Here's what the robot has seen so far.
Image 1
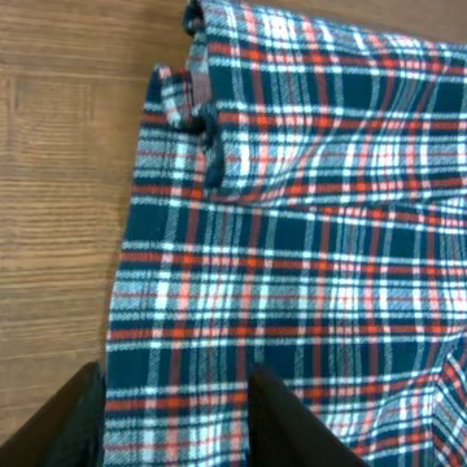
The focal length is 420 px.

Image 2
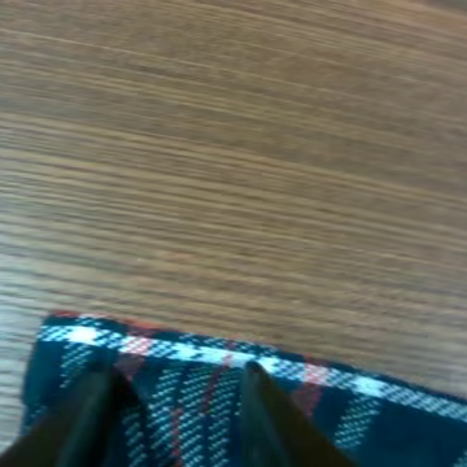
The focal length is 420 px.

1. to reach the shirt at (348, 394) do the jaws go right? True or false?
true
